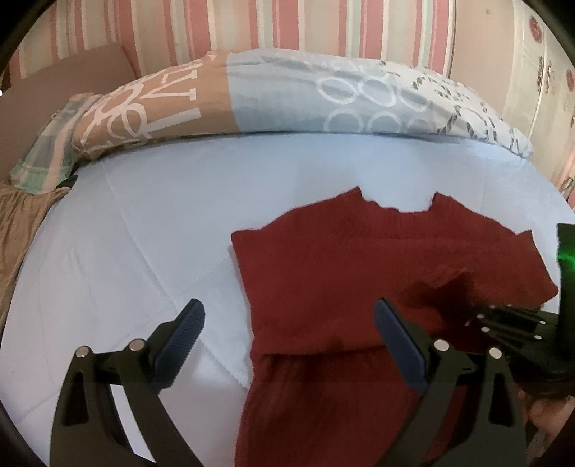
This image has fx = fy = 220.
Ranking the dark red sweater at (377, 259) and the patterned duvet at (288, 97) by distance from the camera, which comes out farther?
The more distant is the patterned duvet.

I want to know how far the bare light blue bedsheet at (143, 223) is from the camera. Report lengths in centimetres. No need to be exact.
Roughly 29 centimetres from the viewpoint.

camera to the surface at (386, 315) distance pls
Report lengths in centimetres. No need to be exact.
About 10 centimetres.

